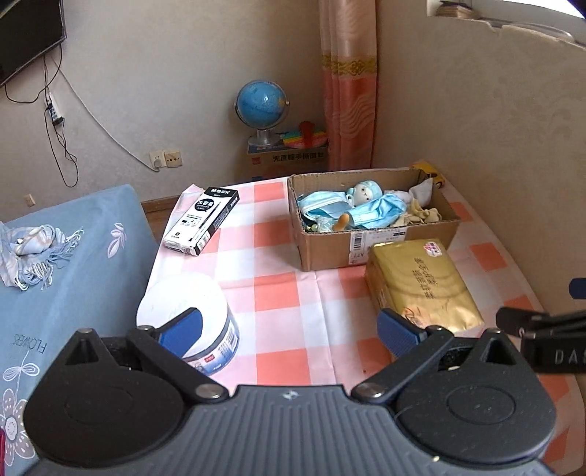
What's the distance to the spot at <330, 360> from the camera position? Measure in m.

0.272m.

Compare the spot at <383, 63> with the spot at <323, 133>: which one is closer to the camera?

The spot at <383, 63>.

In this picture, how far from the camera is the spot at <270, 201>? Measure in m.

0.484m.

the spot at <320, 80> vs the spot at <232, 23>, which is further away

The spot at <320, 80>.

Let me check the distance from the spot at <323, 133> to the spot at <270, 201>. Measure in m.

0.786m.

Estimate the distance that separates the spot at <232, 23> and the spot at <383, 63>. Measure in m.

0.675m.

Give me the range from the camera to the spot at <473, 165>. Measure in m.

0.424m.

